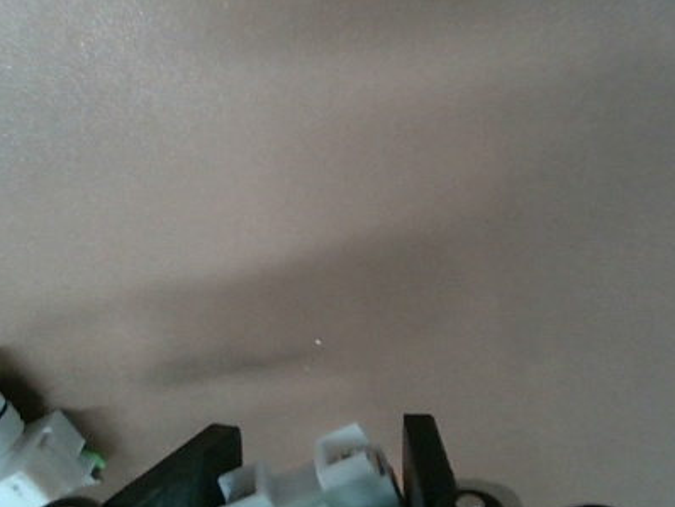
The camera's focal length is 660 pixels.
For this image, determine the depth of the surface at (161, 253). Roughly is fine. Use a full sentence. Answer: From the lens, the surface at (161, 253) is about 188 mm away.
In the actual world, the surface at (479, 139) is how far from the surface at (582, 136)? Roughly is fine. Use a full sentence. Answer: The 3D distance between the surface at (479, 139) and the surface at (582, 136) comes to 30 mm.
Give an estimate of the distance between the surface at (161, 253) and the surface at (61, 351). Roughly is fine. Use a full sentence. Answer: distance from the surface at (161, 253) to the surface at (61, 351) is roughly 44 mm
Distance from camera to the surface at (563, 231): does it exceed 130 mm? Answer: yes
Need depth of the surface at (99, 467) from the camera. Roughly is fine. Use a full sentence. Answer: Along the camera's viewing axis, the surface at (99, 467) is 209 mm out.
